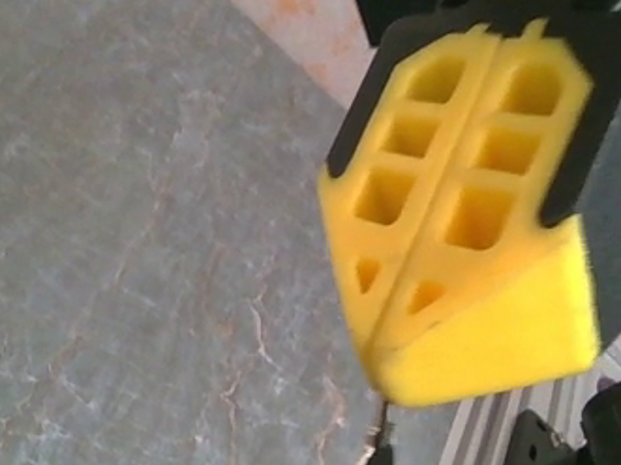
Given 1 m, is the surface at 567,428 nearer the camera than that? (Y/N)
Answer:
Y.
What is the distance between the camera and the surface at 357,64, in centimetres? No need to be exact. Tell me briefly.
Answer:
Measured from the camera, the surface at 357,64 is 75 cm away.
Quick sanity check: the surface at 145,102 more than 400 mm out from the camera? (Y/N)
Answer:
Y.
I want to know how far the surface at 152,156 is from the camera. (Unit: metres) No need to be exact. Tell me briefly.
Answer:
The estimated depth of the surface at 152,156 from the camera is 0.51 m.
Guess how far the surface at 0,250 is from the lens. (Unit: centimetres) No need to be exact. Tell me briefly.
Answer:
The depth of the surface at 0,250 is 39 cm.
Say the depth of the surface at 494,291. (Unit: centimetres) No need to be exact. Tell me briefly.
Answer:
The surface at 494,291 is at a depth of 11 cm.
